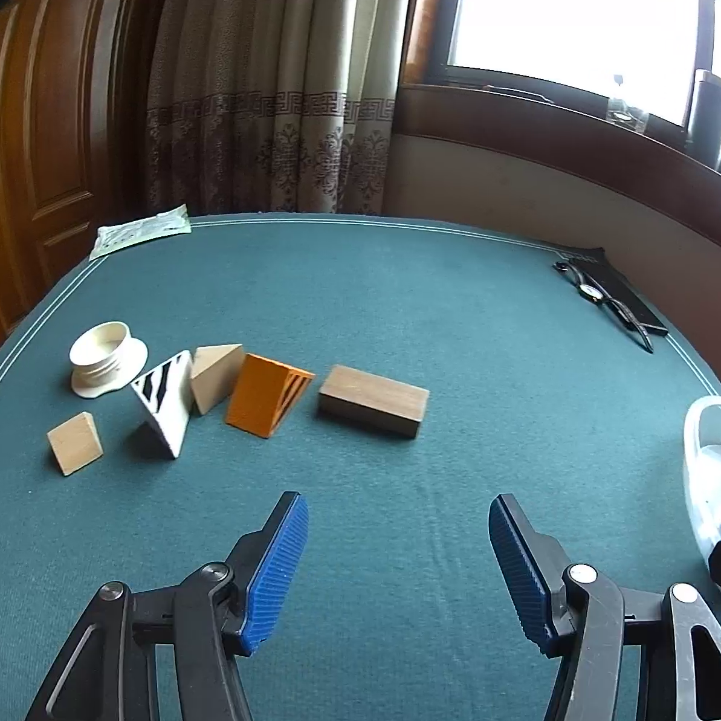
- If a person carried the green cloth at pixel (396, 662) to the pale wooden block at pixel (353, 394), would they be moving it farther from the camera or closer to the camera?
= farther
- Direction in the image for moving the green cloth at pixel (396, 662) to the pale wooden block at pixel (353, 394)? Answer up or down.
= up
